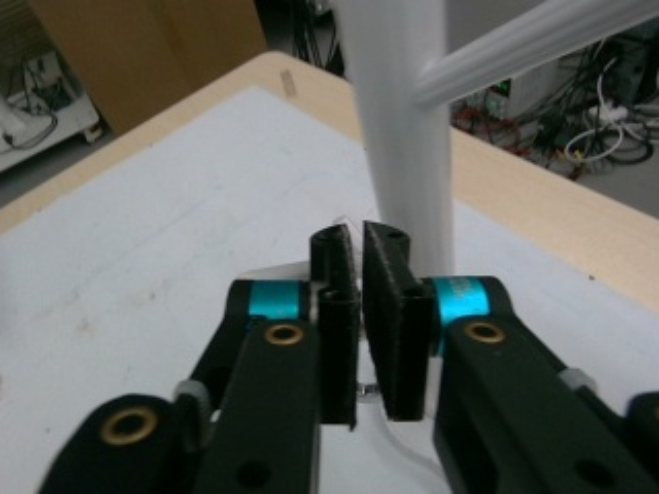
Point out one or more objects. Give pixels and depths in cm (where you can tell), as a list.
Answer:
- post [408,132]: 8.8 cm
- thin slit [359,248]

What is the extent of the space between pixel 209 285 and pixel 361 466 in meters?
0.161

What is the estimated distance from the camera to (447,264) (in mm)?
102

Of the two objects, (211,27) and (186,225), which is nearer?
(186,225)

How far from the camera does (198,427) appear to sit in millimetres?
62

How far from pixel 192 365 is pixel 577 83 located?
145.3 cm

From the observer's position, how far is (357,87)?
8.7 centimetres

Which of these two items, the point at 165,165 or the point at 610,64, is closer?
the point at 165,165

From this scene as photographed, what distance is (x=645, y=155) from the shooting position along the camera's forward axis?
114.6 centimetres

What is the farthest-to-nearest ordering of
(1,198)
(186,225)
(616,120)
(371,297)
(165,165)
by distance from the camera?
(1,198) → (616,120) → (165,165) → (186,225) → (371,297)

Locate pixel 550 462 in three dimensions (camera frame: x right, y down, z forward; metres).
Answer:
(0.024, 0.023, 0.049)

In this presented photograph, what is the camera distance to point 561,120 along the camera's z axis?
1.266m

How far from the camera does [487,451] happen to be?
0.062 m

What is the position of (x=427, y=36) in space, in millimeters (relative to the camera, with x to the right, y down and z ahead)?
(16, -35, 75)

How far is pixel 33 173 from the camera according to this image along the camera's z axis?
5.630 ft

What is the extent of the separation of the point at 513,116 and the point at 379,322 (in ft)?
4.661

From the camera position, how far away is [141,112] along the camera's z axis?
1.738 meters
